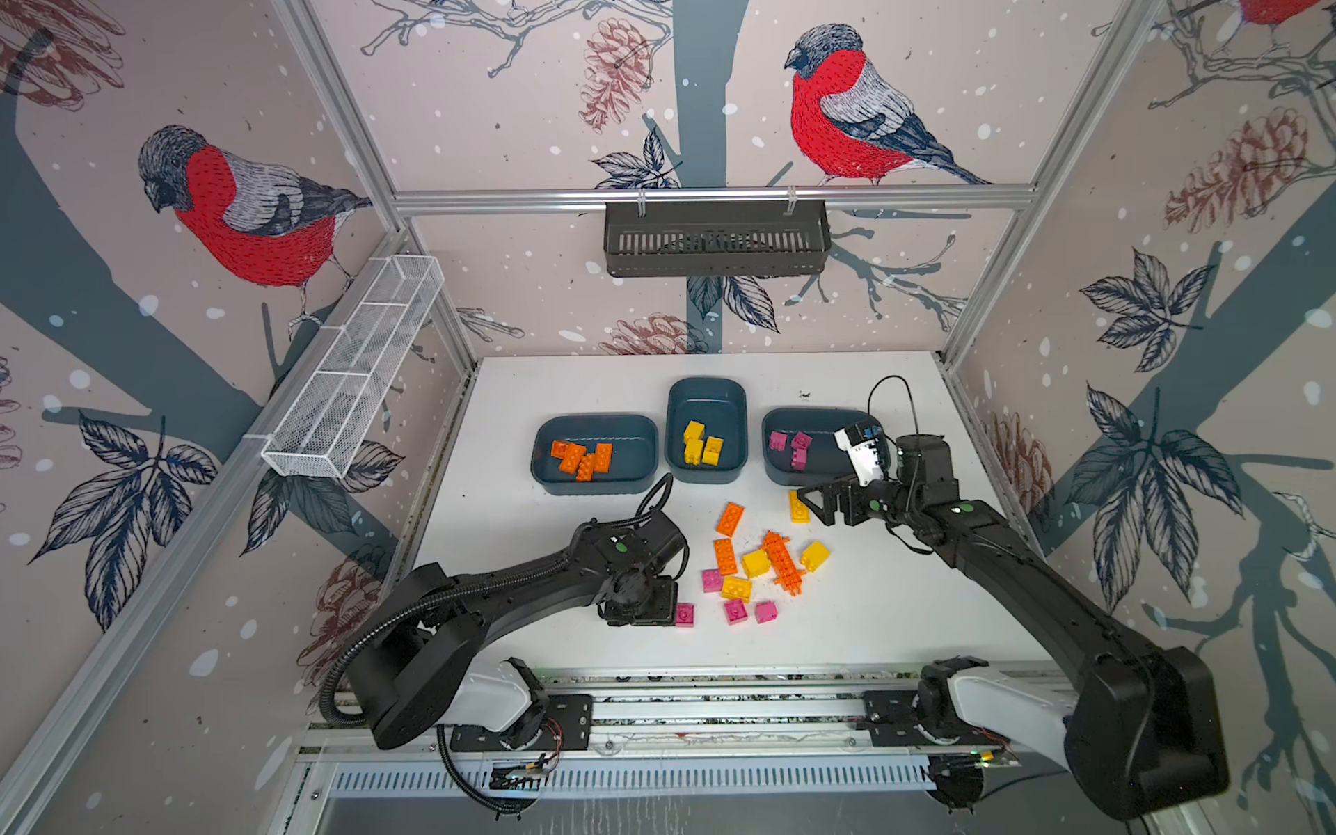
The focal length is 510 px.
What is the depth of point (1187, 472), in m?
0.671
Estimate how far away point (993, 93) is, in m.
0.852
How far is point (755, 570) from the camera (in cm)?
87.9
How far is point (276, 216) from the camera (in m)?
0.730
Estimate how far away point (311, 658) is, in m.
0.761
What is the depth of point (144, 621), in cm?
49.6
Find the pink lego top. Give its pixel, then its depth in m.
(801, 441), 1.065 m
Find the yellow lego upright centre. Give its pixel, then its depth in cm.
(714, 446), 105.4 cm
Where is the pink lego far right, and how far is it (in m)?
(767, 611), 0.840 m
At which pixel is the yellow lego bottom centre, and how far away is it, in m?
(733, 589), 0.872 m
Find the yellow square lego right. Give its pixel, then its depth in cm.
(813, 556), 89.7 cm
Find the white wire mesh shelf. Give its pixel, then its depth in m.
(352, 359), 0.812 m
